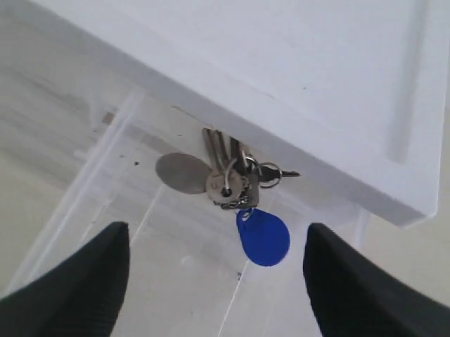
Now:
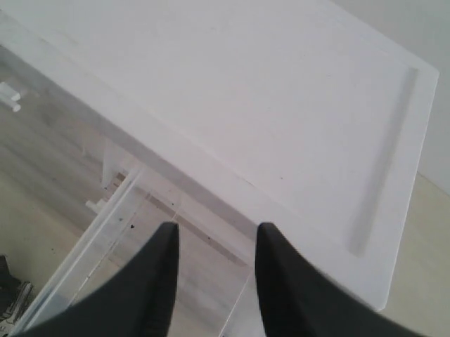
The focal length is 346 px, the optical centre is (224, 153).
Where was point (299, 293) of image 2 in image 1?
on the gripper
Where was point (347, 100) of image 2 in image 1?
out of view
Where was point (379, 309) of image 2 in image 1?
[430, 215]
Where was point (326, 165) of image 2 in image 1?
[352, 69]
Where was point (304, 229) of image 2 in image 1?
[339, 141]
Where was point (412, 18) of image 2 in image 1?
out of view
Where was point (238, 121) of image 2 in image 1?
[246, 27]
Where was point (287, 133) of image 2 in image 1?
[304, 36]
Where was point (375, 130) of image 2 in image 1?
[398, 27]
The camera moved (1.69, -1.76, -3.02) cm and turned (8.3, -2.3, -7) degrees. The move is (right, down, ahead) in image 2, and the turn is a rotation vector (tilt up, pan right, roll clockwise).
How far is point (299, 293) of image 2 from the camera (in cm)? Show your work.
In image 1: it moves with the camera, so can't triangulate
Estimated depth: about 7.5 cm
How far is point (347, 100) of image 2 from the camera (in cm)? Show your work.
In image 1: out of view, so can't triangulate
Estimated depth: about 27.4 cm
